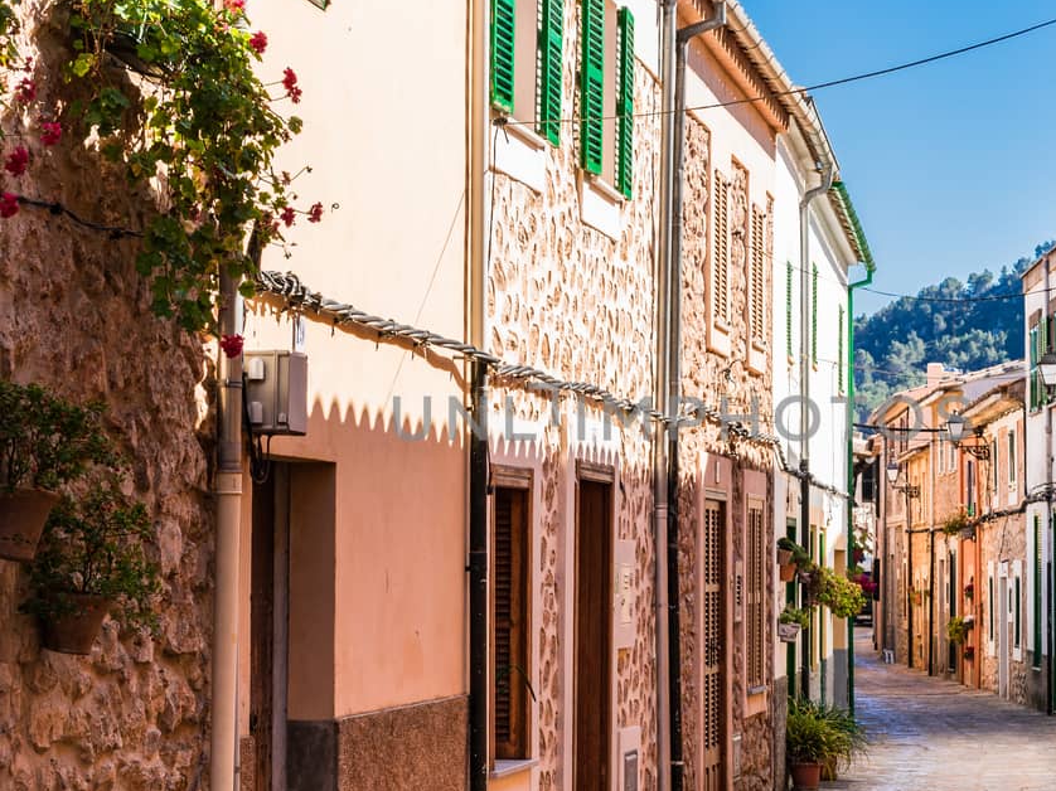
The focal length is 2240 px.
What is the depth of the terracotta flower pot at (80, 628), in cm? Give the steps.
Opposite edges: (40, 620), (106, 620)
Real size ≈ 18.4 cm
Apparent size = 106 − 40 = 66 px
Depth = focal length × real size ÷ apparent size = 2240 × 18.4 ÷ 66 = 624.5 cm
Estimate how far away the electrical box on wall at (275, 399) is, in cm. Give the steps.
Opposite edges: (275, 351), (275, 435)
Real size ≈ 29.7 cm
Apparent size = 435 − 351 = 84 px
Depth = focal length × real size ÷ apparent size = 2240 × 29.7 ÷ 84 = 792.0 cm
